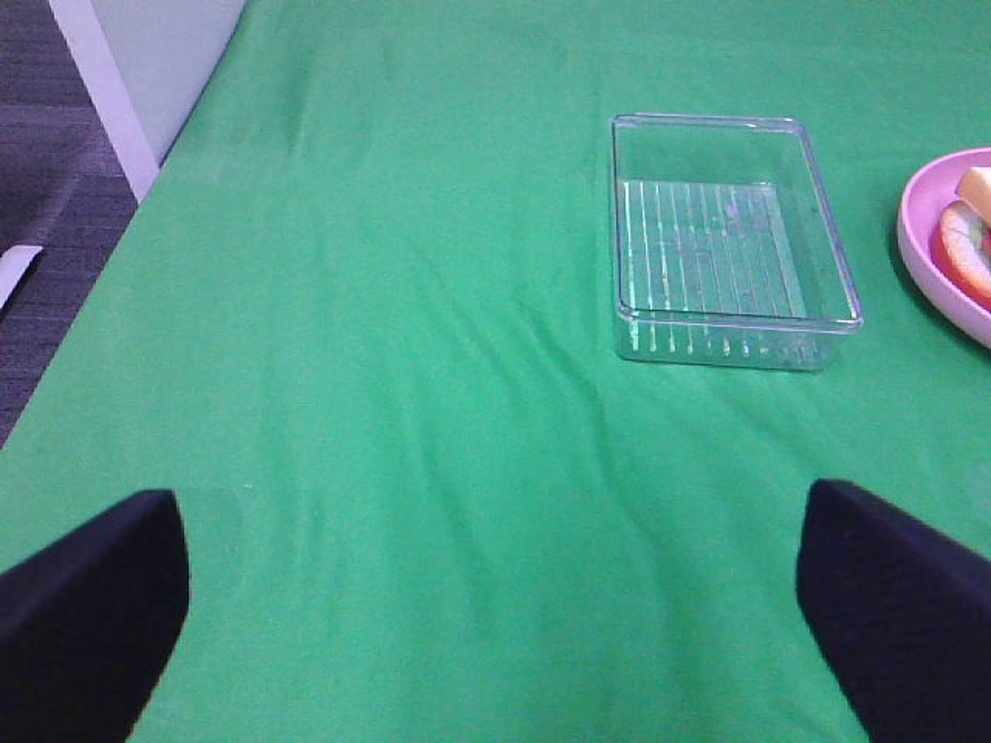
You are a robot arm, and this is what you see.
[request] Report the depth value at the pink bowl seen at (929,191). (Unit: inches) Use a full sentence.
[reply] The picture puts the pink bowl seen at (929,191) at a depth of 21.1 inches.
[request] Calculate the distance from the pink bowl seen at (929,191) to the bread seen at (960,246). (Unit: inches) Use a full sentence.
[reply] The 3D distance between the pink bowl seen at (929,191) and the bread seen at (960,246) comes to 2.4 inches.
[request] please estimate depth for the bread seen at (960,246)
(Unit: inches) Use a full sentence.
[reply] Seen from the camera, the bread seen at (960,246) lies at a depth of 19.4 inches.
